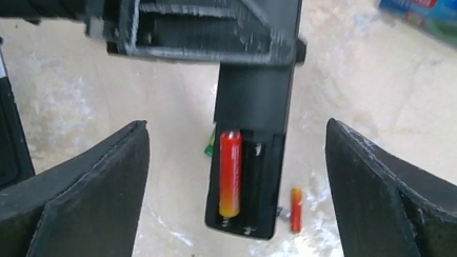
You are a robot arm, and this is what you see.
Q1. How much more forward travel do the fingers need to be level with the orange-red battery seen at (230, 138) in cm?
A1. 2.7 centimetres

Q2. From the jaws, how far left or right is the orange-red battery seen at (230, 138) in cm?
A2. left by 0.4 centimetres

